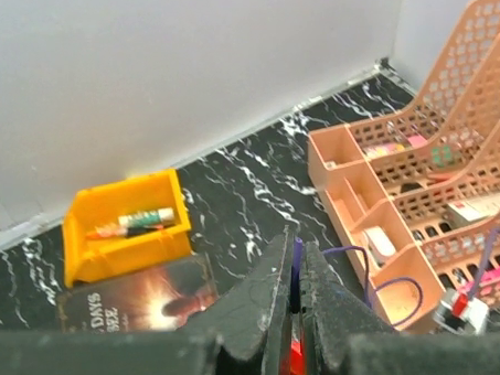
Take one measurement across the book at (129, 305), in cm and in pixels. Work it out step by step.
Real size ≈ 20.4 cm
Edge pixels: (61, 323), (214, 284)
Size in pixels = sqrt((214 - 61)^2 + (323 - 284)^2) = 158 px
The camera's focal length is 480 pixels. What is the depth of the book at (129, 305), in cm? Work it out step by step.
Depth = focal length * real size / size in pixels = 480 * 20.4 / 158 = 62.0 cm
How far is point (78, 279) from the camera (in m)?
0.641
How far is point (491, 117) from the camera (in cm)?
73.8
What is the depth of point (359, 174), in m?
0.725
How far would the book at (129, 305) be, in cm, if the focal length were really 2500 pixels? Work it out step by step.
Depth = focal length * real size / size in pixels = 2500 * 20.4 / 158 = 322.8 cm
